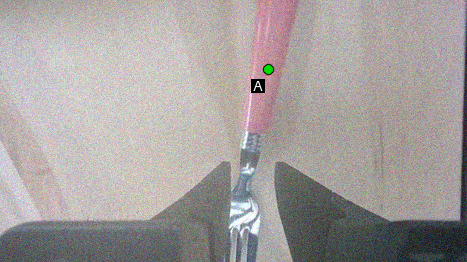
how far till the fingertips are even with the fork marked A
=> Approximately 9 millimetres.
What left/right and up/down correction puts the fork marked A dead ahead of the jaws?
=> Approximately 4 millimetres to the right and 46 millimetres up.
